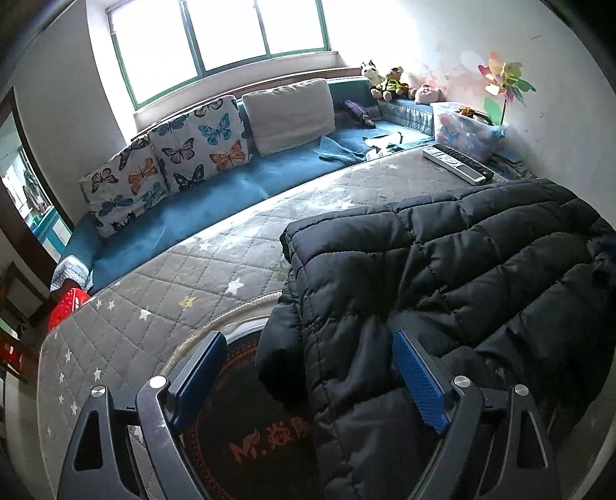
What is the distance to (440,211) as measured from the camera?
0.825ft

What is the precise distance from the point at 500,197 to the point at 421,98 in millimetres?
1278

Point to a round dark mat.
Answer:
(246, 423)

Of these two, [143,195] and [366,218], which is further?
[143,195]

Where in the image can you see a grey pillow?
(289, 109)

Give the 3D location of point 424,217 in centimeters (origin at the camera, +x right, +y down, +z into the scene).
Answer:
(14.3, -5.5, 24.9)

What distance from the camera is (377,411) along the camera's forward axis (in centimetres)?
12.4

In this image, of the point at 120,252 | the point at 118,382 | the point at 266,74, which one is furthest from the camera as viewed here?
the point at 266,74

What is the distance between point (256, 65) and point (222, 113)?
83.3cm

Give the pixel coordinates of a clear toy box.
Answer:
(467, 130)

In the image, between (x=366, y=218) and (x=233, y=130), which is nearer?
(x=366, y=218)

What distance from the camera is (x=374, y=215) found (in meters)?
0.258

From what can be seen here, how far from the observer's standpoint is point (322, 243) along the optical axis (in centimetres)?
23.1

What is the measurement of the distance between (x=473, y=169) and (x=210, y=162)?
1.429m

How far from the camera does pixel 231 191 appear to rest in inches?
47.25

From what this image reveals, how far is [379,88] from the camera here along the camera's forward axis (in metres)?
1.314

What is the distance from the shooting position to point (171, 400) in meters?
0.064

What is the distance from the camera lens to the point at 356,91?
1348 millimetres

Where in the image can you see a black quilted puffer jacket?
(454,277)

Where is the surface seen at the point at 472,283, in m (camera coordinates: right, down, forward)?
(0.163, 0.018, 0.185)

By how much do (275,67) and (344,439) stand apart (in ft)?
7.702

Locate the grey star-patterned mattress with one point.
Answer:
(184,277)
